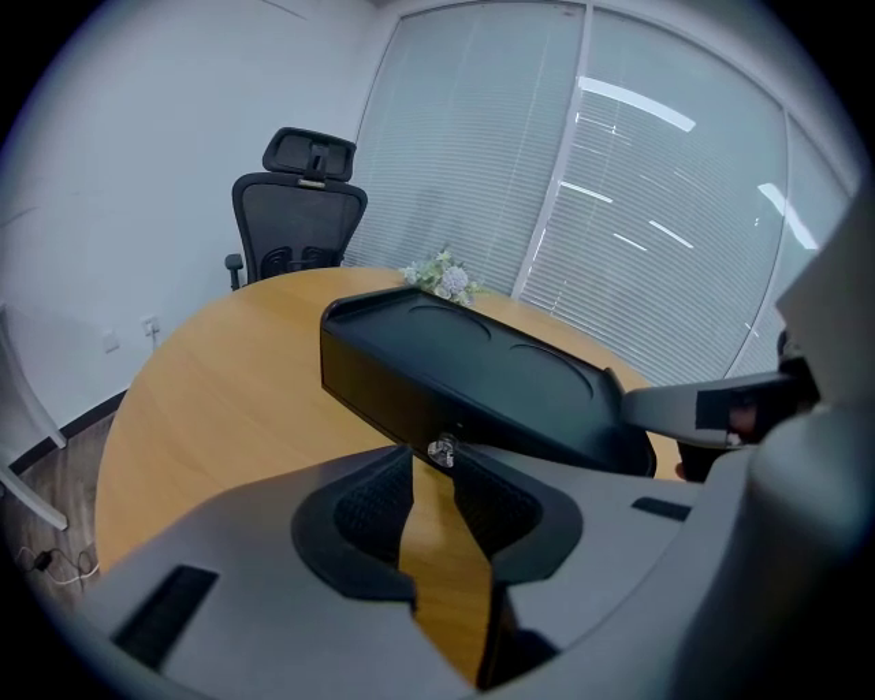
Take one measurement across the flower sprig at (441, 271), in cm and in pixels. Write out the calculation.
Physical size ~ 15.5 cm
Edges: (419, 262), (478, 287)
Size in the image = sqrt((478 - 419)**2 + (287 - 262)**2) = 64 px
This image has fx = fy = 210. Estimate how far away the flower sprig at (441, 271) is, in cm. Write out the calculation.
Depth = focal length * physical size / size in the image = 210 * 15.5 / 64 = 50.9 cm
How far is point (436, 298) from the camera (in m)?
0.238
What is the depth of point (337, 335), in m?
0.137
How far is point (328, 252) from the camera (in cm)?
84.0
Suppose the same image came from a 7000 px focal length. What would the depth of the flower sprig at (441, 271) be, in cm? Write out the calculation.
Depth = focal length * physical size / size in the image = 7000 * 15.5 / 64 = 1695.3 cm
